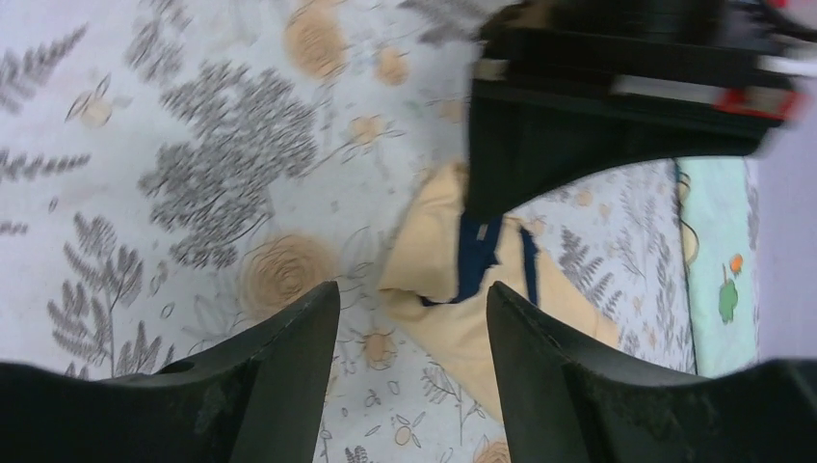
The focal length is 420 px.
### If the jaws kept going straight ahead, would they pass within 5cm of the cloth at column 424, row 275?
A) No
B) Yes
B)

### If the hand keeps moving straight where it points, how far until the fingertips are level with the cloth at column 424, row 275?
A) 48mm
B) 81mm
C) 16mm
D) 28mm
D)

